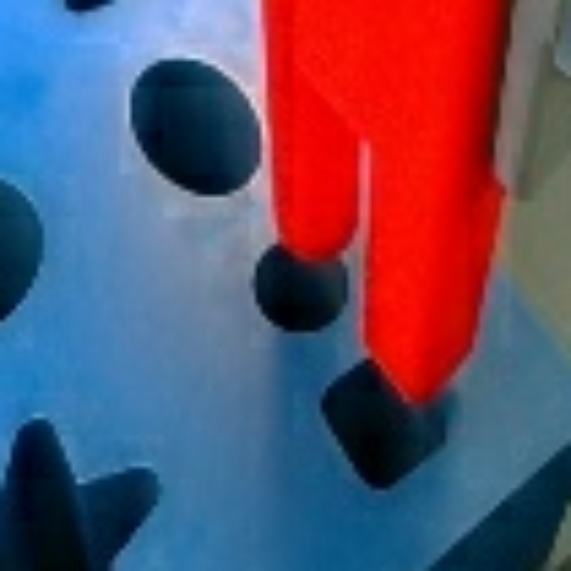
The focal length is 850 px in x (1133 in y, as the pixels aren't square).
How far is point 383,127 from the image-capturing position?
5.33 inches

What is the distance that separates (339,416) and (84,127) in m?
0.090

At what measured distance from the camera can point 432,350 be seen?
15.5cm

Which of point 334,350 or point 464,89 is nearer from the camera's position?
point 464,89

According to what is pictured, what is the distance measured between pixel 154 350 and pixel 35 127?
6.6 centimetres

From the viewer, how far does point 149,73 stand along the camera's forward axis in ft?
0.795

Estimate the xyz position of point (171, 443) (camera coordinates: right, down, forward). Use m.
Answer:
(-0.023, 0.024, 0.180)

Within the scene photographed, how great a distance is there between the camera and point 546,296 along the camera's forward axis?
10.45 inches

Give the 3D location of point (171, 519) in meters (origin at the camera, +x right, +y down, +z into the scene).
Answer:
(-0.022, 0.034, 0.172)

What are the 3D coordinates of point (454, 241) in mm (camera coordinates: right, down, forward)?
(28, -5, 139)

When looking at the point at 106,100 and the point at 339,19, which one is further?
the point at 106,100

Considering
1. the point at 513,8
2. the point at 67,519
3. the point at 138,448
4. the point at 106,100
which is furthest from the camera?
the point at 106,100

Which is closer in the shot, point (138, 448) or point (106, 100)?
point (138, 448)

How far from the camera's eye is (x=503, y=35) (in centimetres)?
11.2

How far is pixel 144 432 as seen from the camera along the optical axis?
18.1cm

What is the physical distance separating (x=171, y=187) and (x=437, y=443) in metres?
0.082

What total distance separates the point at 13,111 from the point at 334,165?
0.102 m

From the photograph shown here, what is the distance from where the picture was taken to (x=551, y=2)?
0.101m

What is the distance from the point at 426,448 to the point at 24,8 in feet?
0.501

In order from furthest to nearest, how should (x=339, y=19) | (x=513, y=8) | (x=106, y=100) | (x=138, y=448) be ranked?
(x=106, y=100)
(x=138, y=448)
(x=339, y=19)
(x=513, y=8)

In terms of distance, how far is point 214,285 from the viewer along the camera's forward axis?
20.2 centimetres

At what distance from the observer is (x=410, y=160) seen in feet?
0.435

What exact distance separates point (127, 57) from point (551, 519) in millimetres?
147
